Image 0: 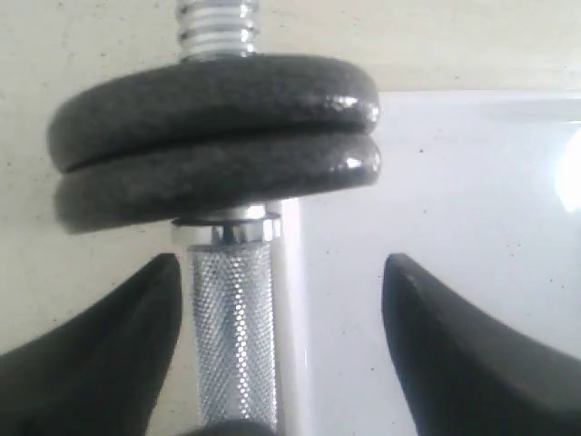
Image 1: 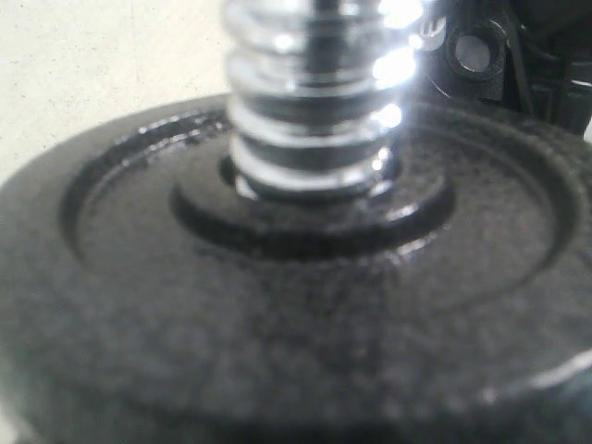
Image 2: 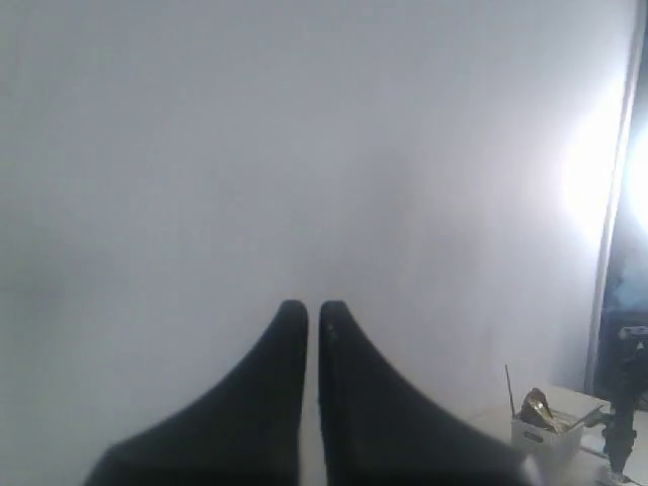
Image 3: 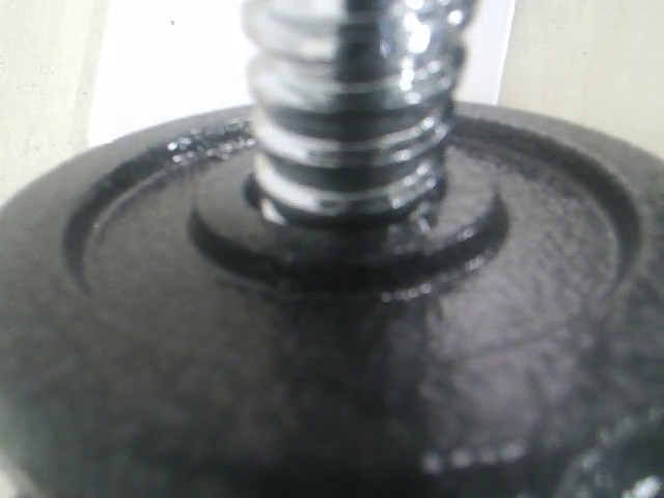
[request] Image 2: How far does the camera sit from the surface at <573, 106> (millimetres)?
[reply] 1777 mm.
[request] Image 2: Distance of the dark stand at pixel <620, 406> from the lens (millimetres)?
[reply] 1358 mm.
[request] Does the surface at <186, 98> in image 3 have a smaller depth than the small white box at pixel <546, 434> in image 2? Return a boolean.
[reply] True
